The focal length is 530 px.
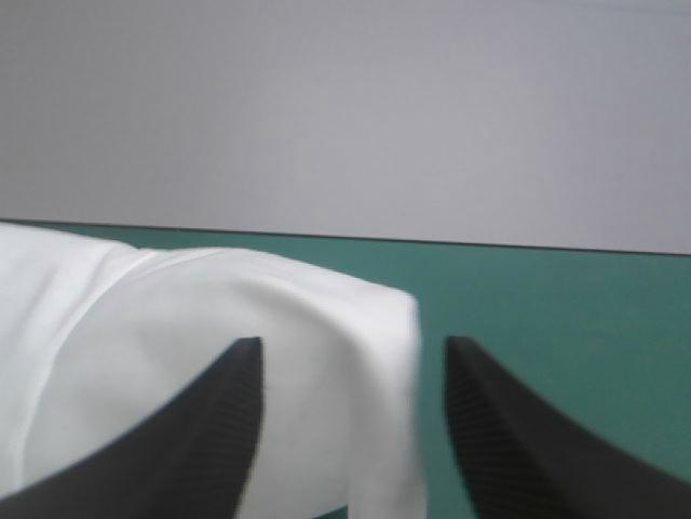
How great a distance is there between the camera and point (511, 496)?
0.266 feet

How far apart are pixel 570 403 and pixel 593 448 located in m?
0.220

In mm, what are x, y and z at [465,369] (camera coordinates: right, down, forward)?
(23, 26, 104)

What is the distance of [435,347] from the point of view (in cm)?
28.4

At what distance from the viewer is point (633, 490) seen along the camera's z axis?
0.064m

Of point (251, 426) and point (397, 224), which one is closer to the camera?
point (251, 426)

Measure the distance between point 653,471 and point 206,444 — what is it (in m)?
0.063

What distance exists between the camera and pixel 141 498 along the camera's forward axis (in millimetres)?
62

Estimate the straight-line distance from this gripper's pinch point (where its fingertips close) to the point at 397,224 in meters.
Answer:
0.208

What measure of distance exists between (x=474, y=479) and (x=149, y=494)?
0.062 meters

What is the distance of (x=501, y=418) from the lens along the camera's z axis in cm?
8.5

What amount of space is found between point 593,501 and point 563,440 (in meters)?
0.016

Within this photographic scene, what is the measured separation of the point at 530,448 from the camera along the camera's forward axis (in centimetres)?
7.5

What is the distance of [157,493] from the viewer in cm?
6.4

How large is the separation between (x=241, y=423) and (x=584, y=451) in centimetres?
6.1

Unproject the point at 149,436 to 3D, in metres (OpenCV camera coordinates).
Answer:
(-0.029, 0.030, 0.080)

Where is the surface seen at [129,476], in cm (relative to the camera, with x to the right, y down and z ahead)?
(-2.7, 3.1, 6.9)

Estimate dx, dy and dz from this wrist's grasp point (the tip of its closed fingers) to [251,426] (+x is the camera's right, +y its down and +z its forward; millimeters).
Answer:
(-21, 7, -12)

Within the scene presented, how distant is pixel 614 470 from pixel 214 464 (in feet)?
0.193

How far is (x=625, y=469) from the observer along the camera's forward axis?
70 mm

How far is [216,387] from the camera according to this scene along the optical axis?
9.4cm
